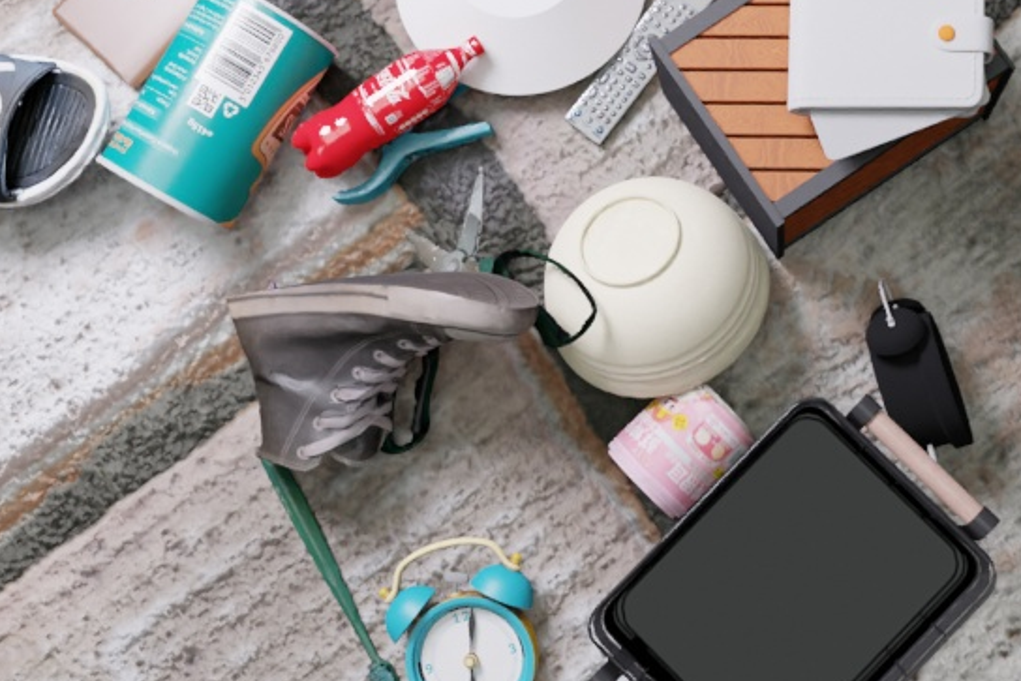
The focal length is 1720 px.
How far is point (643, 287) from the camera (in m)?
1.063
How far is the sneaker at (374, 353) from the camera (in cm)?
109.3
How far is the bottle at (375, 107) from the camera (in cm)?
114.8
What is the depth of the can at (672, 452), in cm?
111.5
